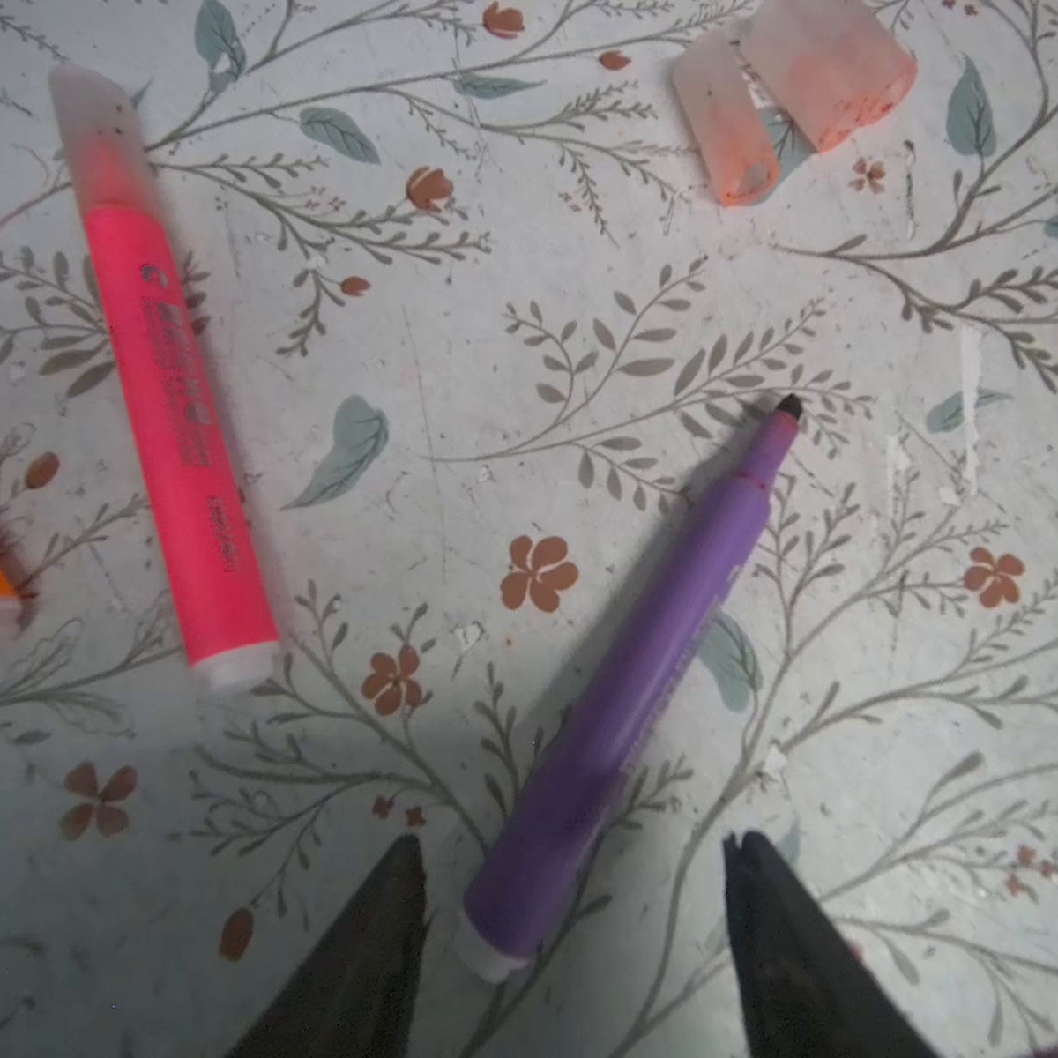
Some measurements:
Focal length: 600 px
Need to know the nearer one: the translucent pen cap at pixel <91, 100> or the pink pen at pixel <226, 619>. the pink pen
Please tell me how long the purple pen at pixel <519, 890> is. Report lengths in centimetres. 13 cm
Check whether the width of the purple pen at pixel <519, 890> is under 3 cm. yes
